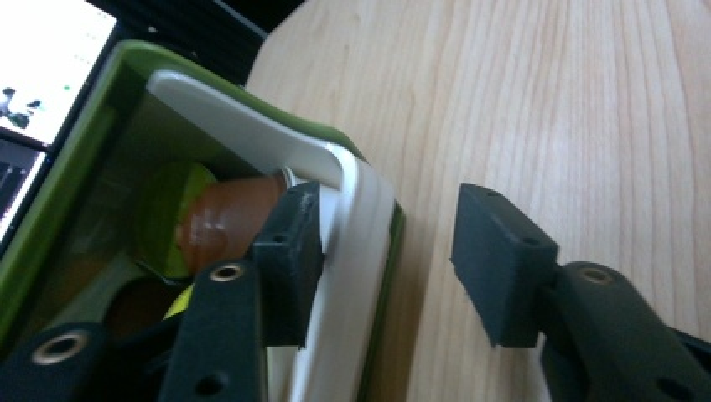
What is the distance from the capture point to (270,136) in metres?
0.125

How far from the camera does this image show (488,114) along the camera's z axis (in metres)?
0.166

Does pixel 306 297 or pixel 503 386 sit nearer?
pixel 306 297

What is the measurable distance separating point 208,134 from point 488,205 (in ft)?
0.333

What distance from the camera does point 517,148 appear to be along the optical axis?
147 mm

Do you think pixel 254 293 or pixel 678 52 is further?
pixel 678 52

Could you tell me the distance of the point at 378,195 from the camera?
121 mm

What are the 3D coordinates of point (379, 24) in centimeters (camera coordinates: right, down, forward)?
(1.9, -13.7, 28.1)

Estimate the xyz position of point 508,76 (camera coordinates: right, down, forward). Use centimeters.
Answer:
(7.0, -5.7, 16.5)

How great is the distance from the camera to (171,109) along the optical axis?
0.397 ft

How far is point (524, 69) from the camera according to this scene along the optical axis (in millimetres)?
160

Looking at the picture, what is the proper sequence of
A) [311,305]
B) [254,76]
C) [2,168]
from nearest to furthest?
[311,305], [254,76], [2,168]

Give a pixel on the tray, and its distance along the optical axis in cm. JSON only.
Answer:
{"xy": [358, 252], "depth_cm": 11.2}

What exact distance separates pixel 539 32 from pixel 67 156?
0.184 m

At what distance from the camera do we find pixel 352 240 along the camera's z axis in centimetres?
11.1

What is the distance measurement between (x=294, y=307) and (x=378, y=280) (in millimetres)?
47

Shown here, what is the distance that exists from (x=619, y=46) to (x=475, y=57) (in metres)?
0.067

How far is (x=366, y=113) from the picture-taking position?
24.6cm
